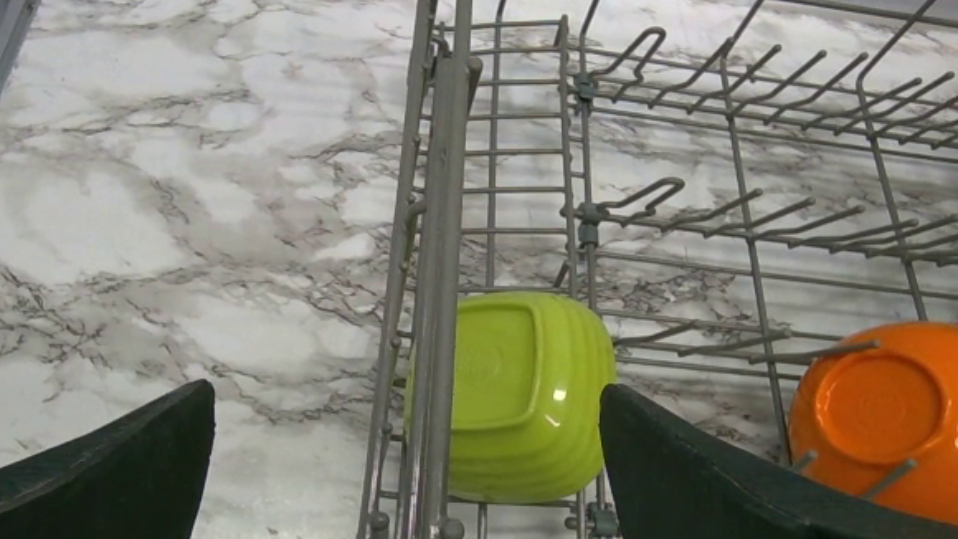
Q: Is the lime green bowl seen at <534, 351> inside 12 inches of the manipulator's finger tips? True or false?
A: true
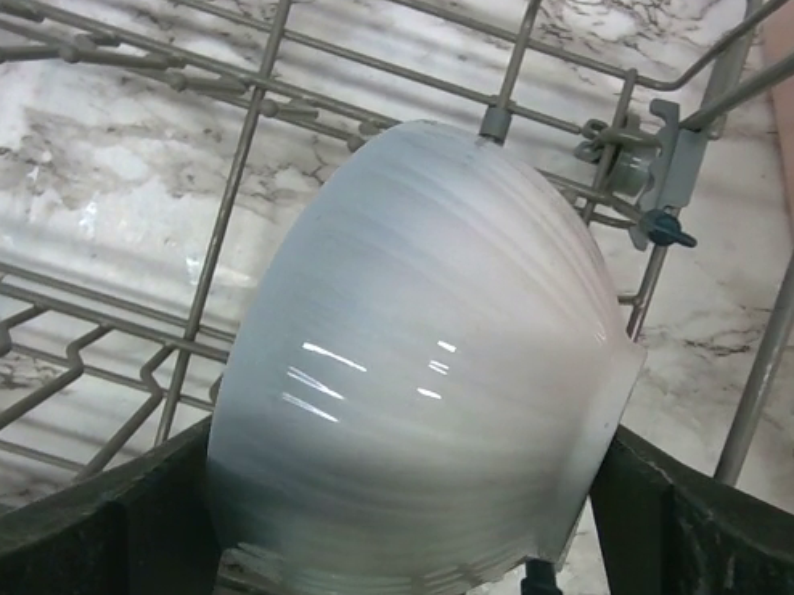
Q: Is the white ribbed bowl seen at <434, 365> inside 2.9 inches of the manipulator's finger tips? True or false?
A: true
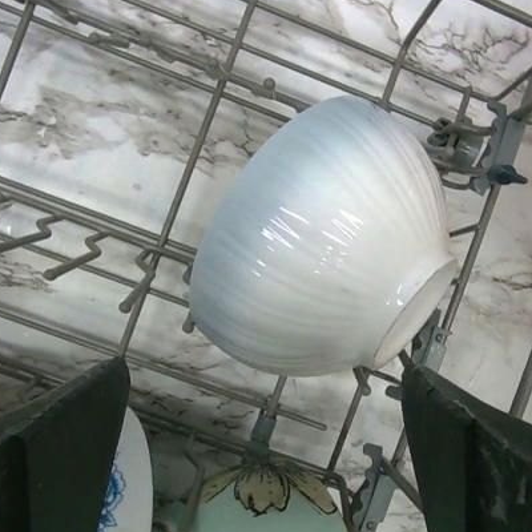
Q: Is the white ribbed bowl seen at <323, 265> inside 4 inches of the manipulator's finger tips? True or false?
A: true
